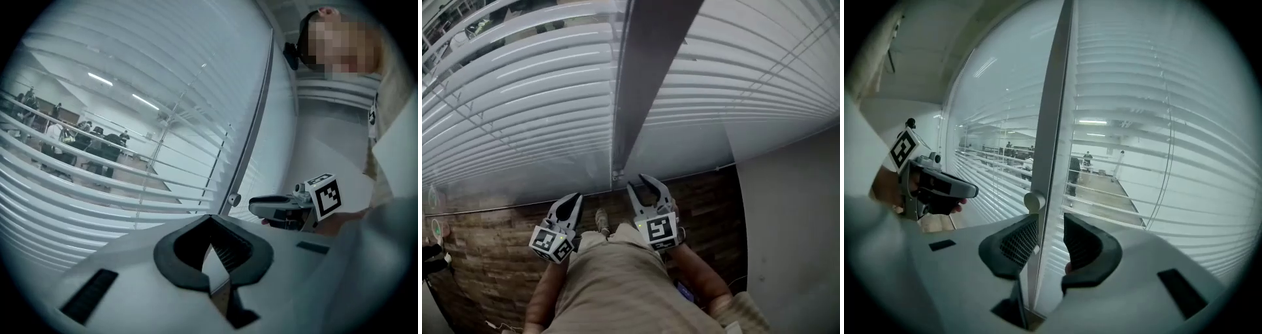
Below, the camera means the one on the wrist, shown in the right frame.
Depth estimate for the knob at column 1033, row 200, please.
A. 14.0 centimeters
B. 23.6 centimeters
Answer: A.
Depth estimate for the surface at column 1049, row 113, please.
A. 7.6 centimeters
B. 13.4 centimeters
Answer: B.
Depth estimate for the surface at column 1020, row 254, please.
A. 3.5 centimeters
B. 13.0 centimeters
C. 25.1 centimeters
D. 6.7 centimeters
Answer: D.
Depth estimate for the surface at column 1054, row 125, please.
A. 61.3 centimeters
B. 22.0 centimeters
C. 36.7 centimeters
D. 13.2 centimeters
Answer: D.
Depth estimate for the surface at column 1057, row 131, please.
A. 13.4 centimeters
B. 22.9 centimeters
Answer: A.
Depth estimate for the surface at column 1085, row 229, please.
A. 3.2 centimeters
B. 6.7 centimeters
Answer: B.
